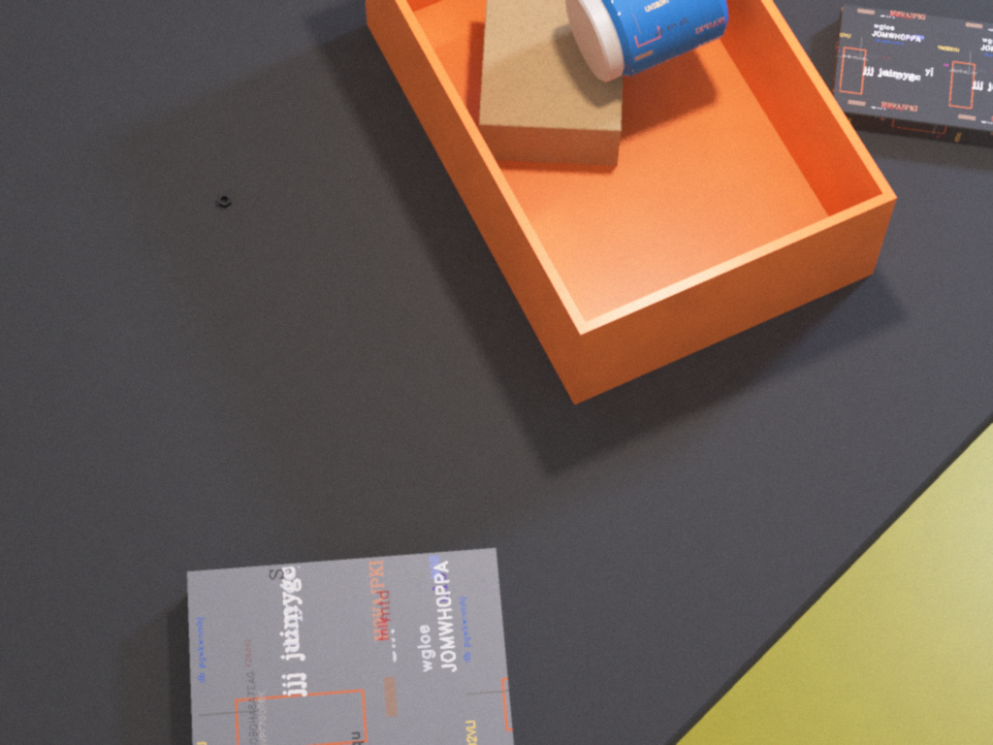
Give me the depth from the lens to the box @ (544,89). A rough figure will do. About 189 cm.
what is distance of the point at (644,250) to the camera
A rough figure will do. About 189 cm.
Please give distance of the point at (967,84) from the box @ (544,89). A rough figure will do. About 34 cm.
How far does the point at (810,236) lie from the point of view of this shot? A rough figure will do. About 177 cm.
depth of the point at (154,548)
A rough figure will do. About 179 cm.
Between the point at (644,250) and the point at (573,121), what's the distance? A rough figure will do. About 11 cm.
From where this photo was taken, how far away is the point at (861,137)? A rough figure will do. About 194 cm.
